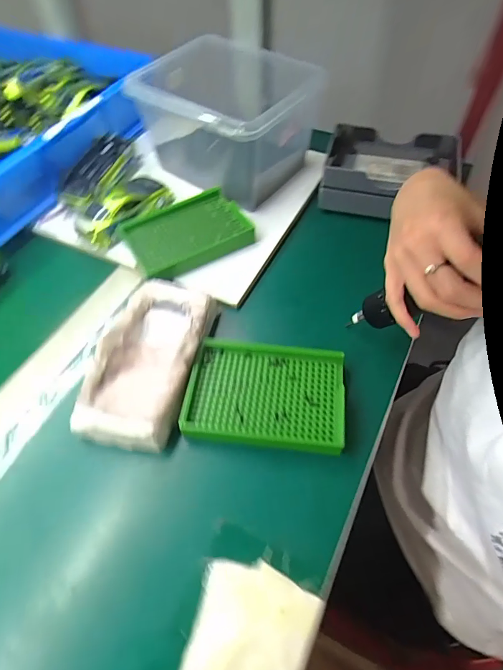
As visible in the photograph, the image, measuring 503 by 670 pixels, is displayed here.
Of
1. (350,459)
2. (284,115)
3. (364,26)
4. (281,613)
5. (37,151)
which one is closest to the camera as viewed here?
(281,613)

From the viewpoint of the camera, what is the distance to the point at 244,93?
546 mm

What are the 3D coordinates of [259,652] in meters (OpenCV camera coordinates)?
(0.005, 0.211, 0.267)

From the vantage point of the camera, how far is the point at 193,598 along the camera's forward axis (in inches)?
11.35

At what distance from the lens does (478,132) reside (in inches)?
34.41

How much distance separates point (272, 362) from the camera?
1.253ft

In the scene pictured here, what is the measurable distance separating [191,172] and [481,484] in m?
0.50

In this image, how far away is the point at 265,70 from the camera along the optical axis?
0.52 meters

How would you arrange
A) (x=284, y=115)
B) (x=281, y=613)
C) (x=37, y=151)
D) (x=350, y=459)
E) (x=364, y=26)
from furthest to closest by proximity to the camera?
(x=364, y=26) > (x=37, y=151) > (x=284, y=115) > (x=350, y=459) > (x=281, y=613)

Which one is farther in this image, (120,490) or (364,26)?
(364,26)

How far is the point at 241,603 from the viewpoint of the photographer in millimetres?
283

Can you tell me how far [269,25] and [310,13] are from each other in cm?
6.9

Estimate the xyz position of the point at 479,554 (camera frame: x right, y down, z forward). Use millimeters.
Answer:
(192, 185, 339)

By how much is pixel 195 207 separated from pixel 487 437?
38.8 cm

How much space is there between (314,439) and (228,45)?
1.626ft

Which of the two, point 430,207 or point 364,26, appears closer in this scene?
point 430,207

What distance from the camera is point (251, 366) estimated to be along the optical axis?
1.253 feet

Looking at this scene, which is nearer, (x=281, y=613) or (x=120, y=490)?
(x=281, y=613)

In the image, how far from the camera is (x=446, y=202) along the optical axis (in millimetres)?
286

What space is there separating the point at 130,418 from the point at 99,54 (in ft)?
2.01

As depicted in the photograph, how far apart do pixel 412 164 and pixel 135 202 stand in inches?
13.38

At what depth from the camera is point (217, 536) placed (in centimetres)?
31.0

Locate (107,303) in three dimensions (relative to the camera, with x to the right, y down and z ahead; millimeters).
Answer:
(-160, -35, 448)
